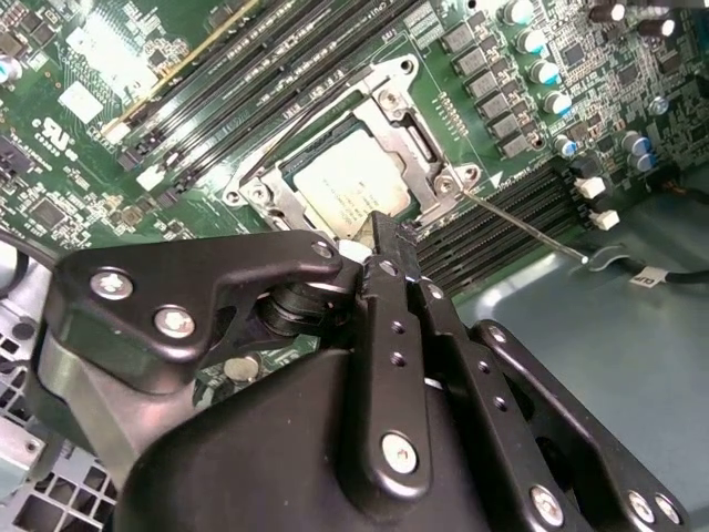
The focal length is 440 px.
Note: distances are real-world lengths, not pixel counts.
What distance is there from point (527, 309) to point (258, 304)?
0.154 metres

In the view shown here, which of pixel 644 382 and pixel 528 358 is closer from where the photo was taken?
pixel 528 358

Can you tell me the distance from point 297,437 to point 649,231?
202 mm

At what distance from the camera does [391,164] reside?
190 millimetres

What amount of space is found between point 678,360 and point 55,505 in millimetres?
286

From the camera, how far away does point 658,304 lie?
17.6 cm

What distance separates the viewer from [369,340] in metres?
0.085

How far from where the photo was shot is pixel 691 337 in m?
0.159

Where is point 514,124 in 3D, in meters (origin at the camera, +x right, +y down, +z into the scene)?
(0.068, -0.059, 0.184)

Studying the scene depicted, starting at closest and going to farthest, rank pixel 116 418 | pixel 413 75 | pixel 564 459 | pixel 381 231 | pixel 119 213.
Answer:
pixel 116 418 < pixel 564 459 < pixel 381 231 < pixel 413 75 < pixel 119 213

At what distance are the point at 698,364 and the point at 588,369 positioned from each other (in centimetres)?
3.5

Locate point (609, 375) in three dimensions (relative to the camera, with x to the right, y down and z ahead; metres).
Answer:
(0.099, 0.043, 0.168)

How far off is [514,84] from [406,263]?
100 mm

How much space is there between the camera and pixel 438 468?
0.072 meters

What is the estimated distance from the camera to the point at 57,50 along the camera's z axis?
0.545 ft

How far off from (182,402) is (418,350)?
1.79 inches

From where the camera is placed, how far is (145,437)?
2.47 inches

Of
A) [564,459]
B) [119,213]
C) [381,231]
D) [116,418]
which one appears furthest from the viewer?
[119,213]

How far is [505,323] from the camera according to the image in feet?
0.713

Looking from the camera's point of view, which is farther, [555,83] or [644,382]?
[555,83]

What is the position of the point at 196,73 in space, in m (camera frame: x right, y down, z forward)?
(-0.061, -0.075, 0.171)

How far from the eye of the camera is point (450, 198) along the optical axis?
205 millimetres

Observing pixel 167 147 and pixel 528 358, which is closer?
pixel 528 358
